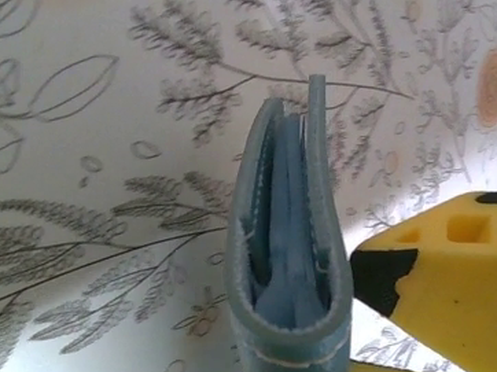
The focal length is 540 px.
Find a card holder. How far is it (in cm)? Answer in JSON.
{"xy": [287, 268], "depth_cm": 7.3}
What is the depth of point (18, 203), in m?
0.100
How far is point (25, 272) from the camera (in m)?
0.103
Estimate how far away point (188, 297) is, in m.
0.137
